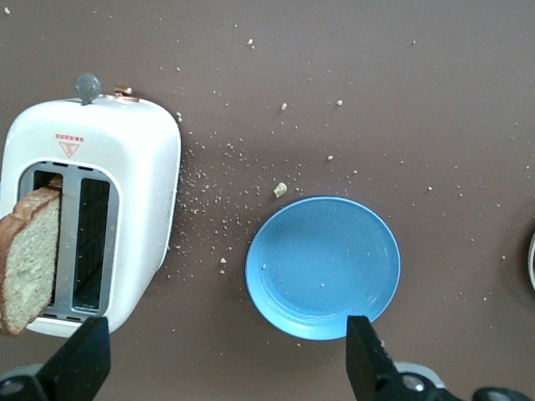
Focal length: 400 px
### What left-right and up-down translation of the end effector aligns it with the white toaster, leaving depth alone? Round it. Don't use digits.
Left by nine centimetres / up by five centimetres

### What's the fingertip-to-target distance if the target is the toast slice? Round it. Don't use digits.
Twenty-two centimetres

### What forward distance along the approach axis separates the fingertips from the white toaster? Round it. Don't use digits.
Nineteen centimetres

